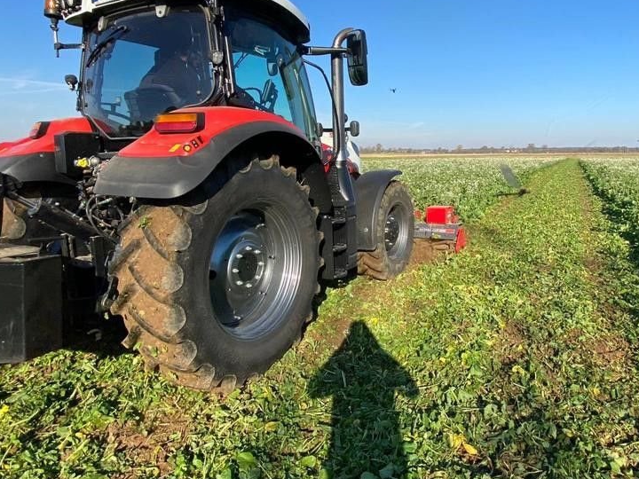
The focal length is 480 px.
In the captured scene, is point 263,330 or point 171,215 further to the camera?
point 263,330

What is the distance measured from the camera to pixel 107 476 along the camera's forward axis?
2.59 meters

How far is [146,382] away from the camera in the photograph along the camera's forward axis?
347cm

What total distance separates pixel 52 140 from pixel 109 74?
76cm

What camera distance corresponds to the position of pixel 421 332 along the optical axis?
13.7 feet

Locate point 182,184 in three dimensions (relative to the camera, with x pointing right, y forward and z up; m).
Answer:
(-0.71, 2.58, 0.29)

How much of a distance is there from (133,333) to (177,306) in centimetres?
32

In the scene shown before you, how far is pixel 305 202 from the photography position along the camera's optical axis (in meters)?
3.64

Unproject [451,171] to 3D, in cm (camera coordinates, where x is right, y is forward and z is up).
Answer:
(780, 2739, 401)

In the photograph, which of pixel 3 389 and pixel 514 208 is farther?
pixel 514 208

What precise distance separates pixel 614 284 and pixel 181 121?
17.1 ft

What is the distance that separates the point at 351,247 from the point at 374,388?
1613mm

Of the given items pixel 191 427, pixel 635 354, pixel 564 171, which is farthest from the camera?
pixel 564 171

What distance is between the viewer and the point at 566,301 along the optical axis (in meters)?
4.76

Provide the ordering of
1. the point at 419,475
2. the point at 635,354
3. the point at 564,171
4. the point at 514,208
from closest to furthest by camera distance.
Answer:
the point at 419,475 → the point at 635,354 → the point at 514,208 → the point at 564,171

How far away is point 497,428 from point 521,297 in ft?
8.16

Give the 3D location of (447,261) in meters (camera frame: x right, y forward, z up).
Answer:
(1.83, 6.67, -0.31)

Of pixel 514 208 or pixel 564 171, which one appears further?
pixel 564 171

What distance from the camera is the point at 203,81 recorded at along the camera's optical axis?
11.3 ft

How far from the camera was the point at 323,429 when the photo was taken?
288 centimetres

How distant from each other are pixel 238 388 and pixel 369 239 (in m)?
2.56

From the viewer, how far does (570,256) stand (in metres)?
6.73

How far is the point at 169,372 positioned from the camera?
2.87 metres
